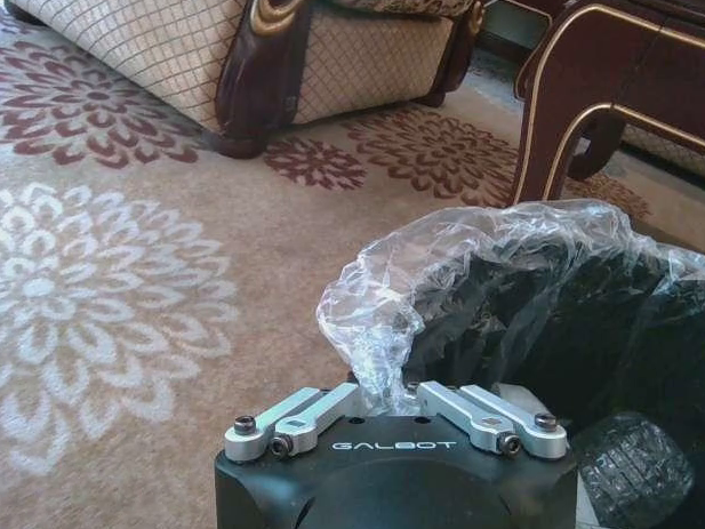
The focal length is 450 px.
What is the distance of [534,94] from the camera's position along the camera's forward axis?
642mm

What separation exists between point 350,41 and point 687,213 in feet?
3.647

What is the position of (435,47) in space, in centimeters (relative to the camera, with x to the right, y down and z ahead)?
(23.1, -60.2, 125.3)

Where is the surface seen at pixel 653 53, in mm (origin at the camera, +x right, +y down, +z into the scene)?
(360, -253, 537)

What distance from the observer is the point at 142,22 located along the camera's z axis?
0.797 meters

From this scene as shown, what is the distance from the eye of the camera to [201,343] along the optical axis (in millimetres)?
517

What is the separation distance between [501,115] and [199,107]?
3.803 ft

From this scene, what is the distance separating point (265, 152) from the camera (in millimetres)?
924

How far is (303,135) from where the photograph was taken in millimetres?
1036

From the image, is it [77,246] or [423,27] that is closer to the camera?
[77,246]

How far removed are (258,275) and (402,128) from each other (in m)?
0.775

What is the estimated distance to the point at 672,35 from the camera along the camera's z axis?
522mm

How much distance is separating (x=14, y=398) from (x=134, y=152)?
506 mm

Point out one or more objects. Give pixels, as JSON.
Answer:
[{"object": "translucent liner", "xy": [491, 281]}]

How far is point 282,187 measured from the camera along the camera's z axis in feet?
2.730

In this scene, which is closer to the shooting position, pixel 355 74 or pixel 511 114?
pixel 355 74

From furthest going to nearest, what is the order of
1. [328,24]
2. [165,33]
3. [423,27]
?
[423,27] > [328,24] > [165,33]

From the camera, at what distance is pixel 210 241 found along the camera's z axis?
2.174 ft
